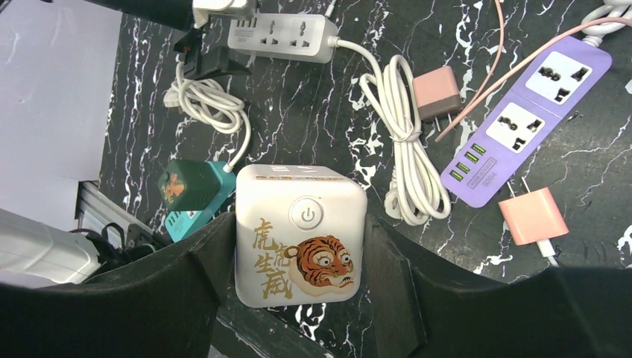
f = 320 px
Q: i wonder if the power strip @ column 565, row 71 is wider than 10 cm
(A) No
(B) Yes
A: A
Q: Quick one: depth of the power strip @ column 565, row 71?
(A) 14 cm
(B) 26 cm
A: B
